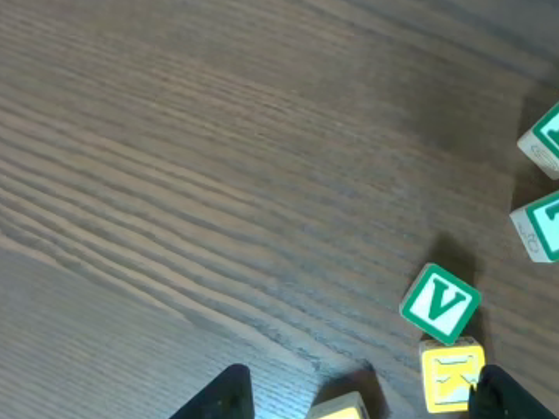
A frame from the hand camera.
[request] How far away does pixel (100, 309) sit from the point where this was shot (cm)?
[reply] 30.7 cm
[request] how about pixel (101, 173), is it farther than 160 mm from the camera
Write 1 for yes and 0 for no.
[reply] 1
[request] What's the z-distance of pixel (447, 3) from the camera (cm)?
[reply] 28.1 cm
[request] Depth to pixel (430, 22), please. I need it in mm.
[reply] 283 mm
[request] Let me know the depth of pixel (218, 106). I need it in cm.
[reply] 30.5 cm
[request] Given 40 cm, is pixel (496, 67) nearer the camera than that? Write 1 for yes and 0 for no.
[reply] 1
